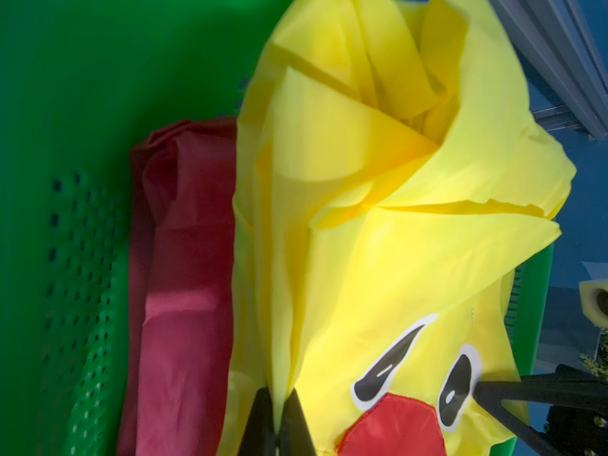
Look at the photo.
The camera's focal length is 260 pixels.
(1) The point at (342, 322) is it farther from camera than the point at (550, 379)? Reply YES or NO.
Solution: NO.
(2) Of the two, the point at (387, 273) and the point at (457, 151), which one is farther back?
Solution: The point at (387, 273).
(3) Distance of the point at (493, 34) from the lens? Give it in centimetres.
Solution: ~7.4 centimetres.
(4) Could you work out the distance between the point at (457, 151) and the point at (342, 322)? Give it in centimetres.
Solution: ~6.3 centimetres.
(5) whether the point at (383, 391) is farther from the viewer than the point at (390, 203)
Reply YES or NO.
Solution: YES.
(6) How far apart, point to point, are the point at (390, 203) and the point at (550, 379)? Give it in centimetres.
Solution: ~23.7 centimetres.
(7) What is the direct line distance between the point at (387, 273) and the point at (493, 34)? Give it in centimetres.
Solution: ~7.1 centimetres.
